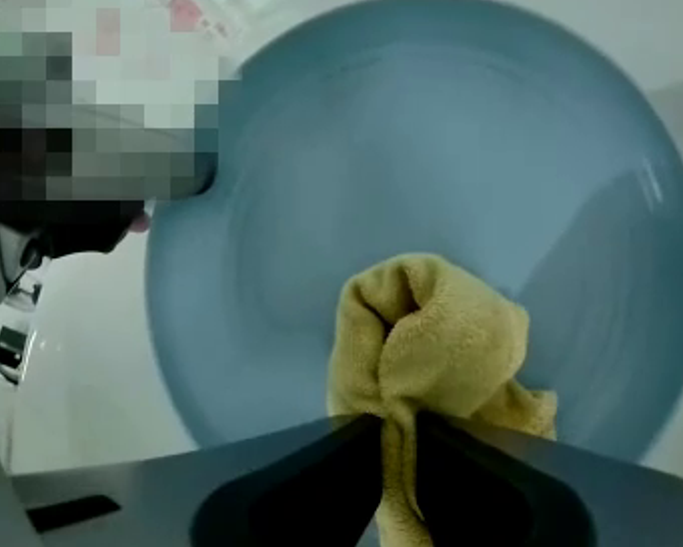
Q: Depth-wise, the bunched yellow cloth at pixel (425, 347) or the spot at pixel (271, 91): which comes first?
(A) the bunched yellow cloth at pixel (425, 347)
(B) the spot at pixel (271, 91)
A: (A) the bunched yellow cloth at pixel (425, 347)
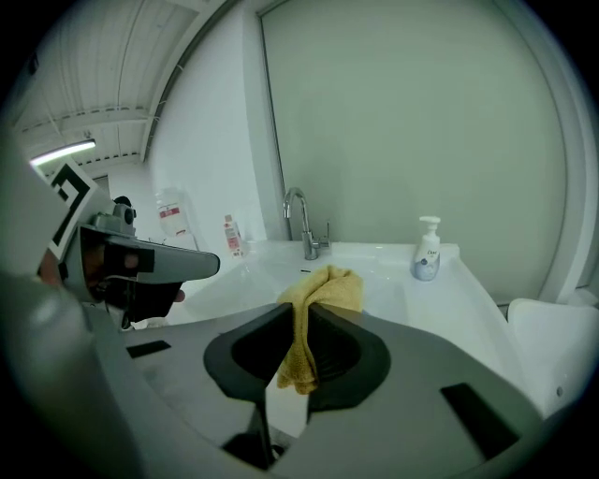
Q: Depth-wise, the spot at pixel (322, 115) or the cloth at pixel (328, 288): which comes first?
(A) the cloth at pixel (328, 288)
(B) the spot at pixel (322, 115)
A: (A) the cloth at pixel (328, 288)
